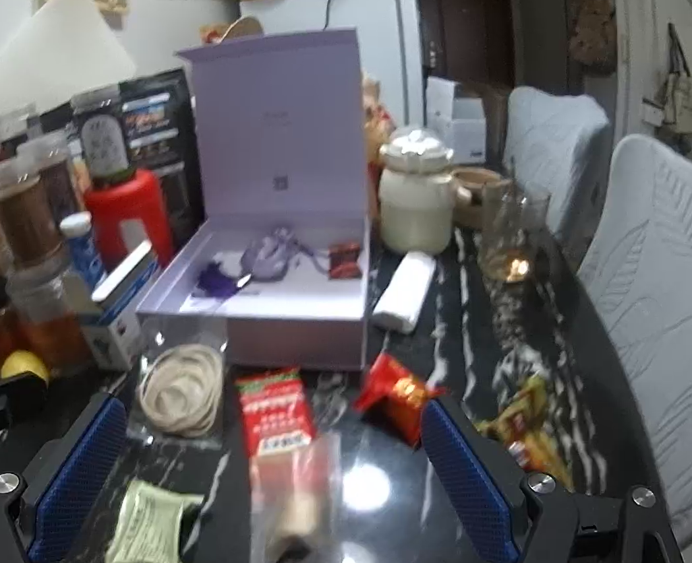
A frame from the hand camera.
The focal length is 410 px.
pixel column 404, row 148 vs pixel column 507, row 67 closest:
Pixel column 404, row 148
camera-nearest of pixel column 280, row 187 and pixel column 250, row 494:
Pixel column 250, row 494
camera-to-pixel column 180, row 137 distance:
50 cm
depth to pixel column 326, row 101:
47 cm
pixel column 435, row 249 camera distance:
53 cm
